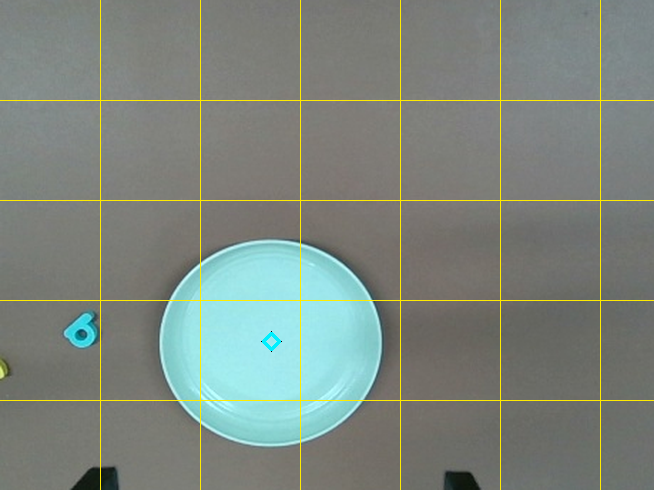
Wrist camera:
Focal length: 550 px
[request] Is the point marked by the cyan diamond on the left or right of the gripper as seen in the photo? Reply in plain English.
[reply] With the gripper as reference, the point marked by the cyan diamond sits to the left.
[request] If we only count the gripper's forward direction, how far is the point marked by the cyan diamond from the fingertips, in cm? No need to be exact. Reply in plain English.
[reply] The fingertips would draw even with the point marked by the cyan diamond after a forward move of 35 cm.
